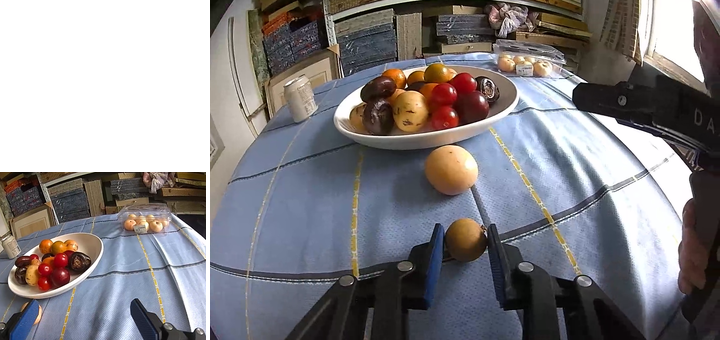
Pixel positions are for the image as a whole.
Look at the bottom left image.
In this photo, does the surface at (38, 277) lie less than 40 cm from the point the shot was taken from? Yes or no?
Yes.
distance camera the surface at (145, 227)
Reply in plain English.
The depth is 36.7 cm.
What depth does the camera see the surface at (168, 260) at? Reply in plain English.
Maybe 25.9 cm.
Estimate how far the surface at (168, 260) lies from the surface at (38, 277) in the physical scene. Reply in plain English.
Roughly 28.6 cm.
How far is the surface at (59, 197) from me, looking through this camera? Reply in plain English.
Depth: 122.3 cm.
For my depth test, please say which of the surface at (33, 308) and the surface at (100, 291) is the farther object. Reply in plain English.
My answer is the surface at (100, 291).
